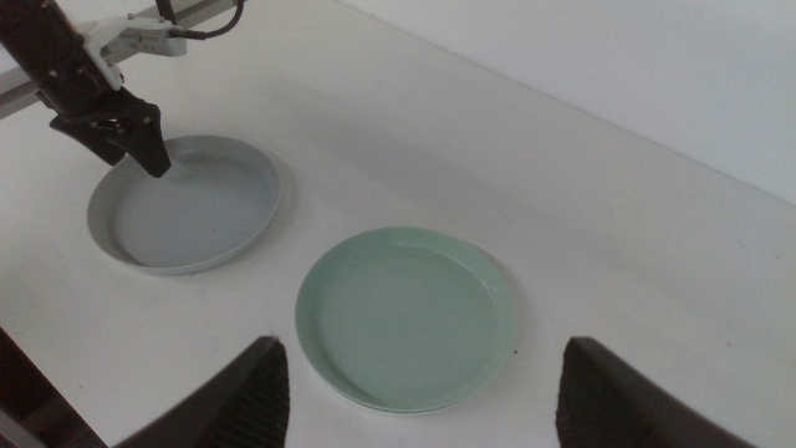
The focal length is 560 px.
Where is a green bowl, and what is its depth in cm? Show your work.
Pixel: (404, 316)
Edges: (295, 319), (515, 319)
Size in the image = 515 − 295 = 220 px
Real size ≈ 18.7 cm
Depth = focal length × real size / size in the image = 560 × 18.7 / 220 = 47.6 cm
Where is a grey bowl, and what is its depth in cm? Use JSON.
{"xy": [193, 204], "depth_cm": 57.6}
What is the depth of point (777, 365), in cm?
46.2
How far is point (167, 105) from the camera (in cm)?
68.7
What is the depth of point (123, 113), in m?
0.505
